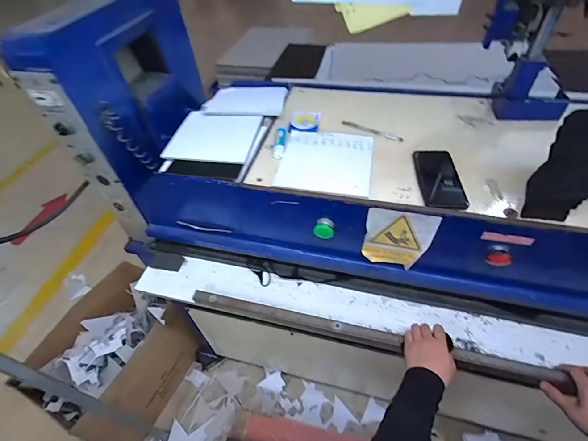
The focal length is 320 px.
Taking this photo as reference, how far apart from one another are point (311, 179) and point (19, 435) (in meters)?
1.805

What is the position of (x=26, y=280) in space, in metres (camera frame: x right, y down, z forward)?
(-1.682, 0.373, 2.002)

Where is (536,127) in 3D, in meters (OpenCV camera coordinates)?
(0.549, -0.211, 0.718)

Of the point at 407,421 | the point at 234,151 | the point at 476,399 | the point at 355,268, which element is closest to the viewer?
the point at 407,421

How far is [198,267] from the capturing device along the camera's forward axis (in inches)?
33.18

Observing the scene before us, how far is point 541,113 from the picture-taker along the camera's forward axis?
2.336ft

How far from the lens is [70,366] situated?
117.6 cm

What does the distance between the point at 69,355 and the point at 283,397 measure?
897mm

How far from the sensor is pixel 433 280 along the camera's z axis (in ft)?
2.298

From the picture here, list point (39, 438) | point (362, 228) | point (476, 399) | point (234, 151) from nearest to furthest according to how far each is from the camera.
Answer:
1. point (362, 228)
2. point (234, 151)
3. point (476, 399)
4. point (39, 438)

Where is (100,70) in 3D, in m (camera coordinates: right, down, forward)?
(-0.389, -0.302, 0.629)

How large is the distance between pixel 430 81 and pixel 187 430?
79.63 inches

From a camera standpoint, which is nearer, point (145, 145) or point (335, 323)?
point (335, 323)

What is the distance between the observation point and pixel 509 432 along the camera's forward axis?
50.59 inches

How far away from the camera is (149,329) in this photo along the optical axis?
52.46 inches

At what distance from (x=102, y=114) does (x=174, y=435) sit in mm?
1420

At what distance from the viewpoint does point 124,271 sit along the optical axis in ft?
4.870

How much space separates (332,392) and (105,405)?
93.6cm

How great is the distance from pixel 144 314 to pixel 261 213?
2.911 feet

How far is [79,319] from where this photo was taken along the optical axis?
1.367 metres

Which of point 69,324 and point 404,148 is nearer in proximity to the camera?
point 404,148

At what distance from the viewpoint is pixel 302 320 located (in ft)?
2.347

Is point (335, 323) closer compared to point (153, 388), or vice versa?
point (335, 323)
